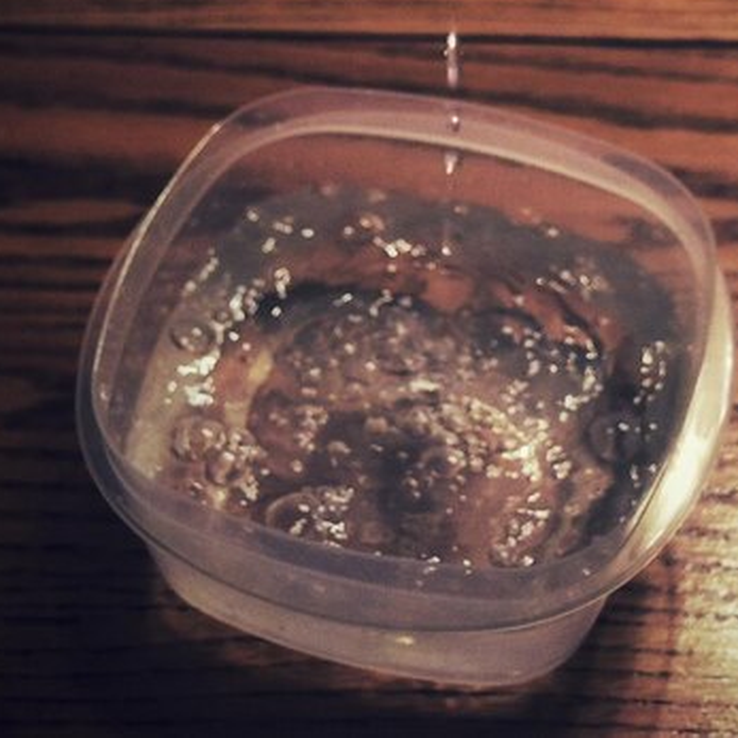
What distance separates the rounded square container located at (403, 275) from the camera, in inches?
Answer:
Roughly 26 inches
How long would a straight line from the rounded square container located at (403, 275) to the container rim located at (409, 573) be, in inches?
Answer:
Roughly 5 inches
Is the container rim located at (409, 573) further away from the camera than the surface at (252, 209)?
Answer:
No
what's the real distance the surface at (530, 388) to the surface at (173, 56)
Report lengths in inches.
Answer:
Roughly 6 inches
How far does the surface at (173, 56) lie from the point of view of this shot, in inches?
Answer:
Roughly 28 inches
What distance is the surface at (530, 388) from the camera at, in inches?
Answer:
Roughly 25 inches
